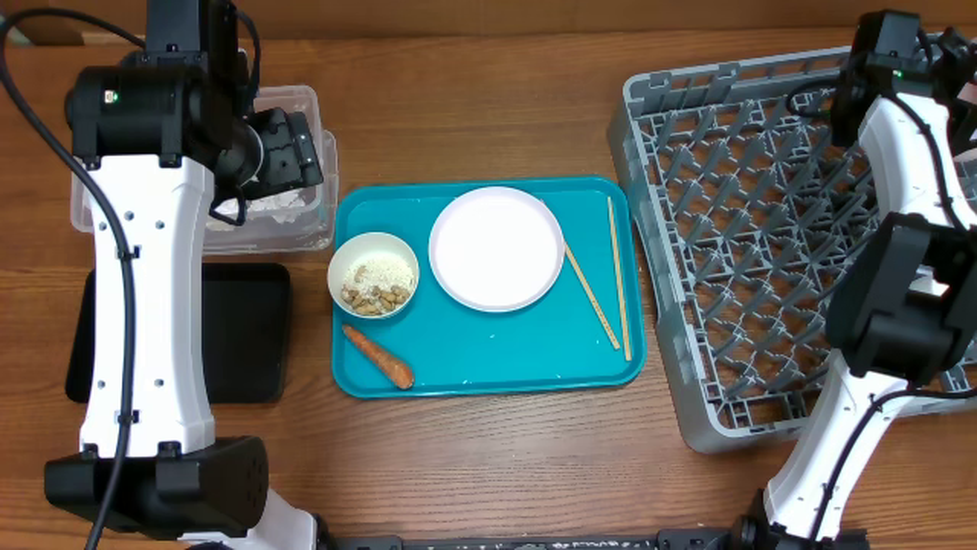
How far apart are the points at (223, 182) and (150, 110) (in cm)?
14.0
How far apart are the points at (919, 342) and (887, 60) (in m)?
0.330
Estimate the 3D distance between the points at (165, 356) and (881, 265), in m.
0.514
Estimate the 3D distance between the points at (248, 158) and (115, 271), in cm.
16.9
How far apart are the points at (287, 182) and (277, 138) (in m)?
0.039
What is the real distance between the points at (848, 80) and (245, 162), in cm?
58.6
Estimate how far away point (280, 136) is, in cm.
60.0
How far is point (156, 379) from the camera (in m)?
0.404
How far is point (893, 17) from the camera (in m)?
0.718
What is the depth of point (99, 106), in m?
0.416
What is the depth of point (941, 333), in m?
0.554
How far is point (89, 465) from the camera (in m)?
0.396
